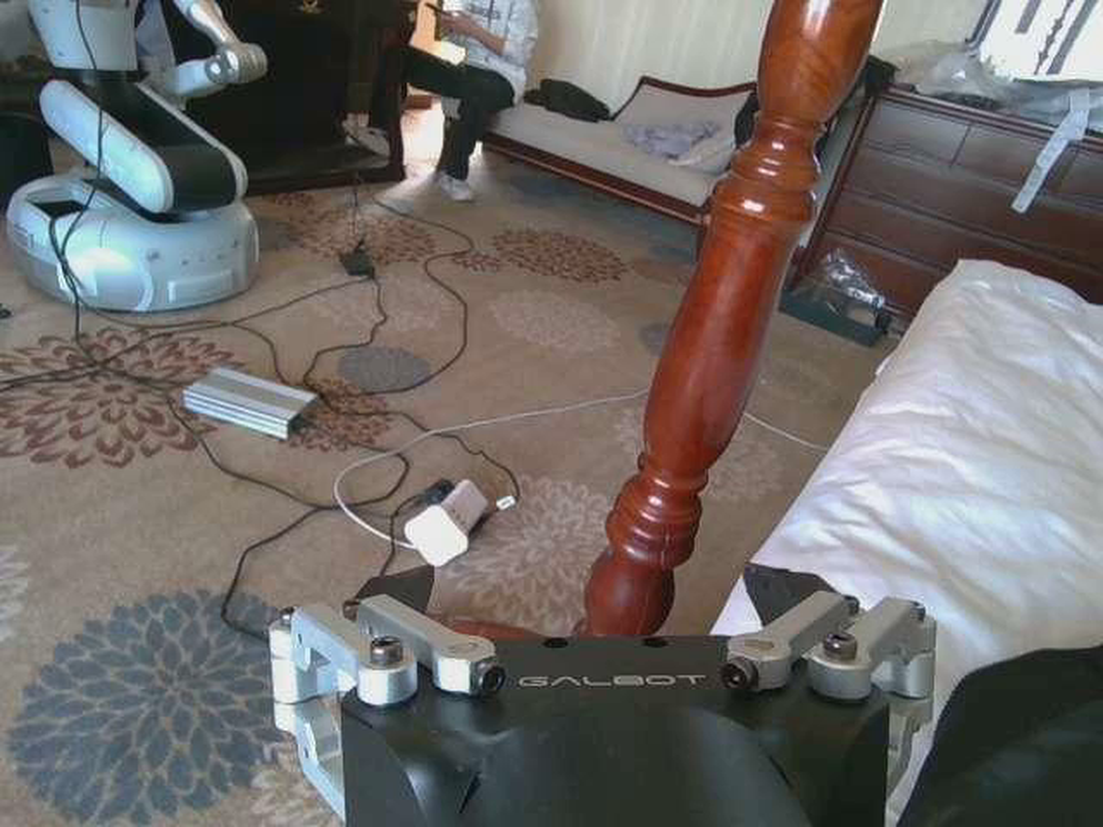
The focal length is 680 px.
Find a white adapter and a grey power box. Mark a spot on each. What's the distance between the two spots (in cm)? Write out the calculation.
White adapter: at (445, 522), depth ≈ 124.3 cm
Grey power box: at (250, 402), depth ≈ 150.3 cm
Difference across the image ≈ 52.7 cm
Depth difference = 150.3 − 124.3 = 26.0 cm
Straight-line distance = √(difference across the image² + depth difference²) = √(52.7² + 26.0²) = 58.8 cm
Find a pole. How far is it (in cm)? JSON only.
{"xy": [724, 329], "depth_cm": 62.7}
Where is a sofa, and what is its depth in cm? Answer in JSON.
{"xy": [604, 145], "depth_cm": 309.7}
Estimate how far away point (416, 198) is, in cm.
311.4
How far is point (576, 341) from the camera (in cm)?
220.5
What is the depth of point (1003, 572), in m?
0.542
